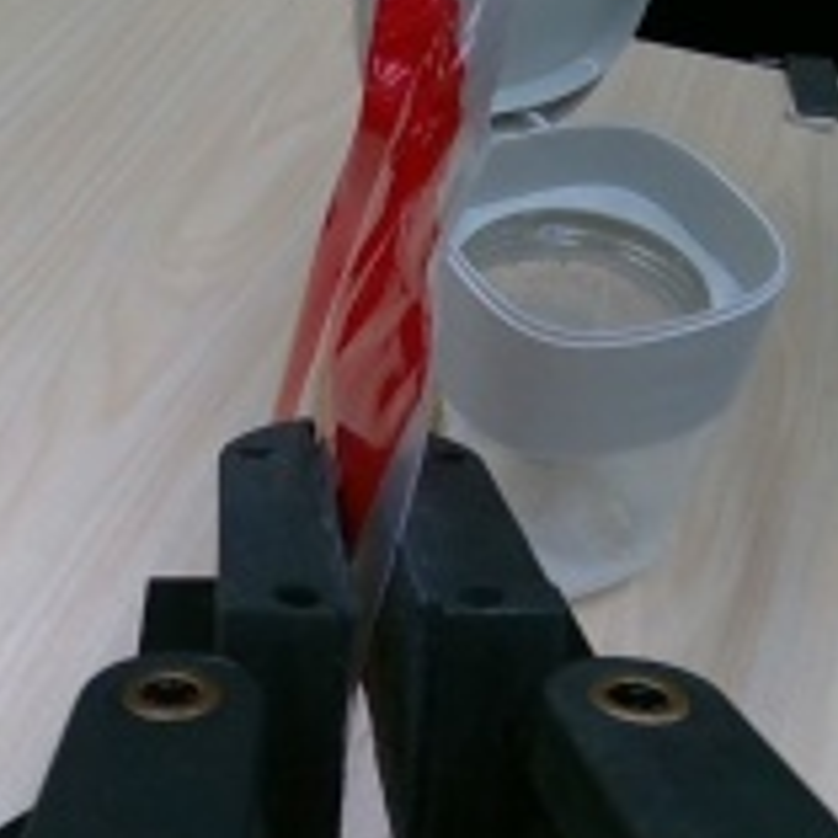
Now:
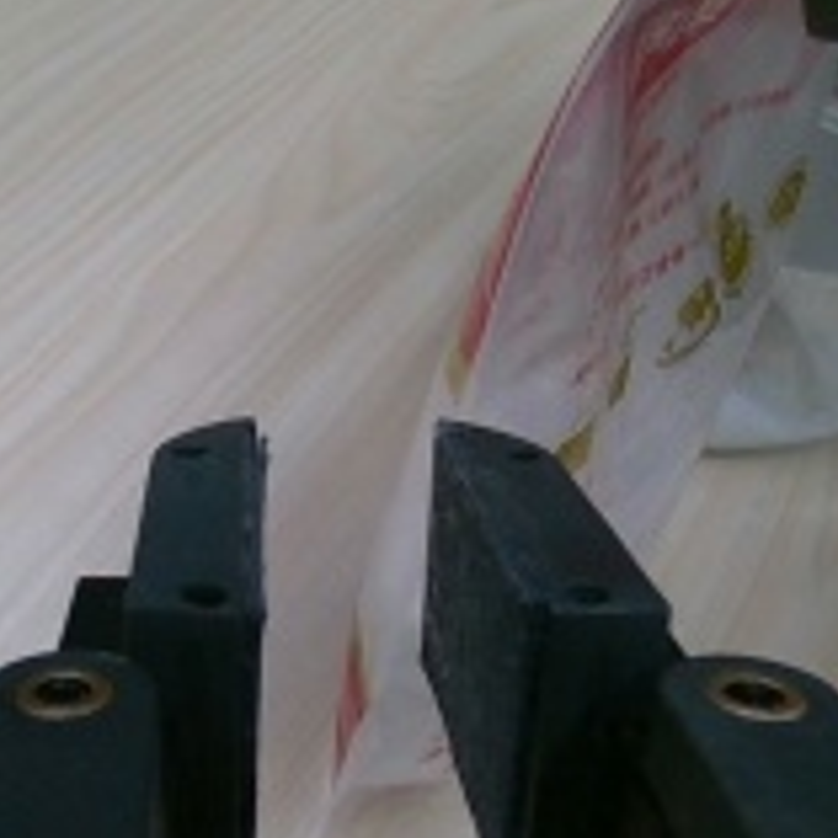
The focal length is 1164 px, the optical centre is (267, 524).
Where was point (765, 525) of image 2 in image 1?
hidden
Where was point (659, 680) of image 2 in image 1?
on the gripper
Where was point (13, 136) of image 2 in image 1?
out of view
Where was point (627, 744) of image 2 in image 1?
on the gripper
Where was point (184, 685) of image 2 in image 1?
on the gripper
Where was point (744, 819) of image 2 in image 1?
on the gripper
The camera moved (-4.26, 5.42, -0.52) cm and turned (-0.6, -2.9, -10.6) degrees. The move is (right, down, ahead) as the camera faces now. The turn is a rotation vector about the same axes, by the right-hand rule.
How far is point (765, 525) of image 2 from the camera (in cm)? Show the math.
In image 1: hidden, so can't triangulate
Estimated depth ~ 30.8 cm
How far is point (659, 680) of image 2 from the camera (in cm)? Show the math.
In image 1: it moves with the camera, so can't triangulate
Estimated depth ~ 7.8 cm
